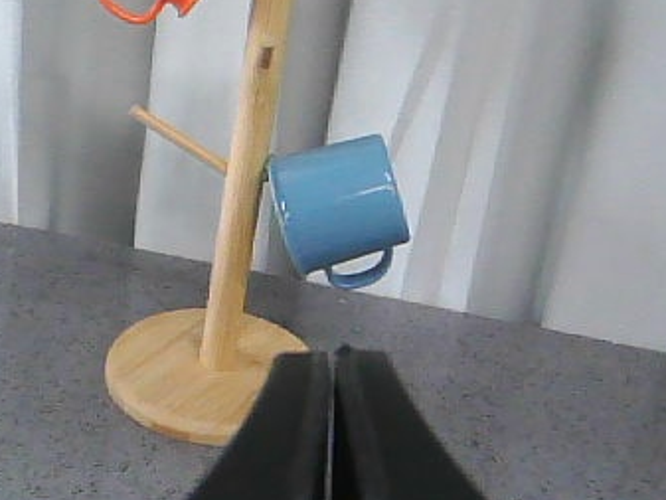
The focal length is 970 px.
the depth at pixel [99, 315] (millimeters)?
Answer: 649
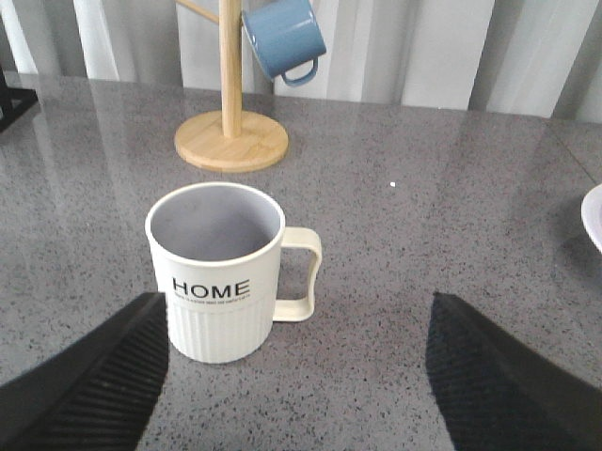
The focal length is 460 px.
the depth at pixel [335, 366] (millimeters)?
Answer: 319
